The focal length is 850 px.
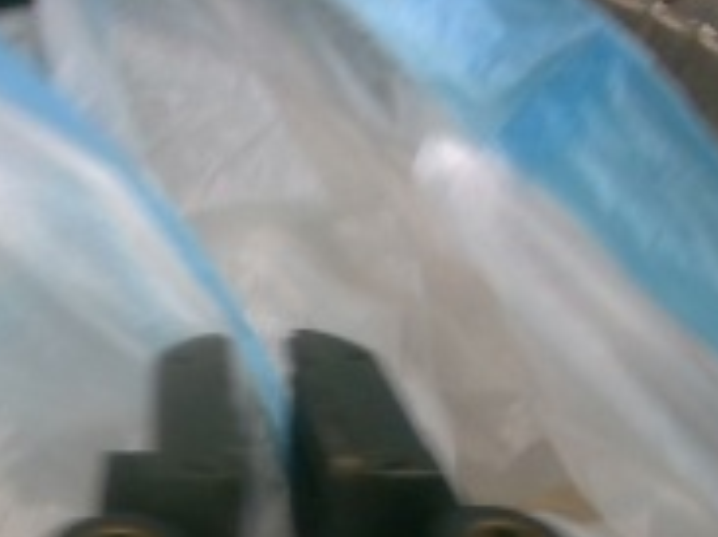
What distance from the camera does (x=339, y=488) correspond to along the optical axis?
0.261 feet

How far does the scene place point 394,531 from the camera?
0.263ft

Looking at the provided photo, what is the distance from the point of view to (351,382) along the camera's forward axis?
0.099 m

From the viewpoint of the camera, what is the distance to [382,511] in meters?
0.080

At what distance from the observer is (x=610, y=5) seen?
251mm

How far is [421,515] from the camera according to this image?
8.1 centimetres

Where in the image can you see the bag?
[253,386]

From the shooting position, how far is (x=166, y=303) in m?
0.137

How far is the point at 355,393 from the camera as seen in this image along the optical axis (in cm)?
9.5
